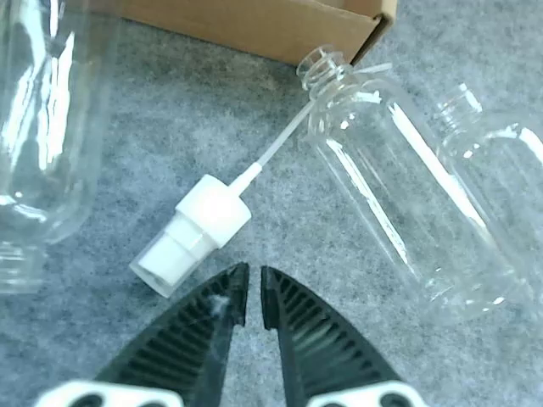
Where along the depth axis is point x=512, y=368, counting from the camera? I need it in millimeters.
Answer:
159 millimeters
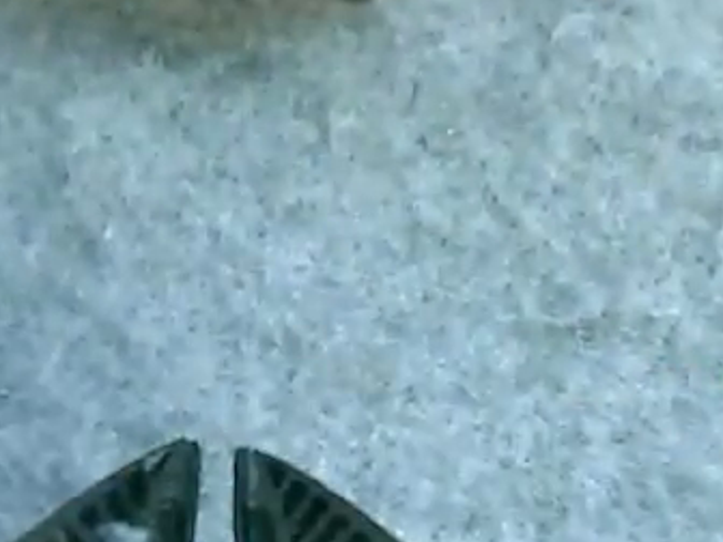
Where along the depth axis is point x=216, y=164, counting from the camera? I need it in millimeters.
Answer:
151 millimeters
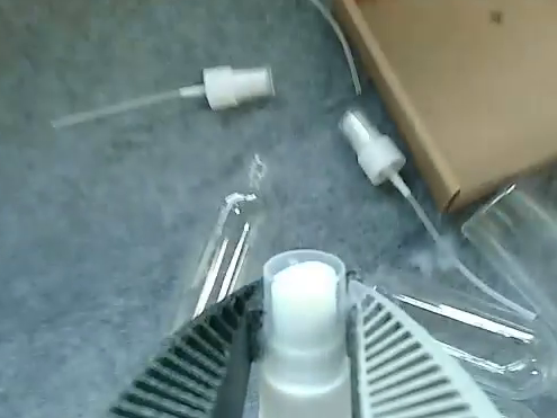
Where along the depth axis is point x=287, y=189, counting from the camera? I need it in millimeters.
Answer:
307 millimeters
